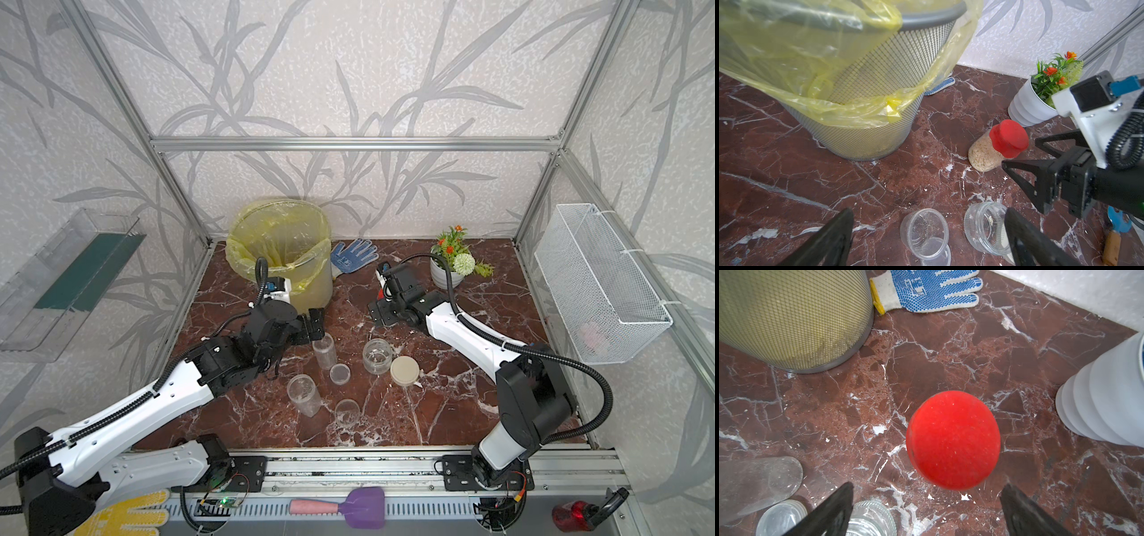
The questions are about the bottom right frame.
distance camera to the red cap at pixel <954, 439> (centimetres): 10.3
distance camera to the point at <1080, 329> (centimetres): 28.6
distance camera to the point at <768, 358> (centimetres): 20.5
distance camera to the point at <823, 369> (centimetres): 24.6
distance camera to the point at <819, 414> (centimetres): 23.5
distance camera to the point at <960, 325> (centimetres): 28.0
